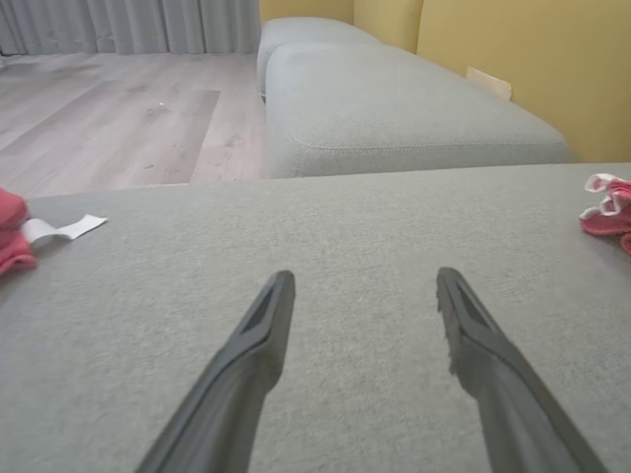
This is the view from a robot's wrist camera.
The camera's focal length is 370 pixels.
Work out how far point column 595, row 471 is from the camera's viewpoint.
The z-distance from the camera to point column 595, row 471 is 4.6 cm.
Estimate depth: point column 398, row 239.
The range from the camera to point column 398, row 239 is 28.1 cm.
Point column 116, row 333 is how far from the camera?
Relative to the camera, point column 116, row 333 sits at a depth of 21.7 cm.
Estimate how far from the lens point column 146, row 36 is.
The range from the camera to point column 146, row 36 is 334.0 cm.
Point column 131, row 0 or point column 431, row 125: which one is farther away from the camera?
Of point column 131, row 0 and point column 431, row 125, the more remote from the camera is point column 131, row 0.
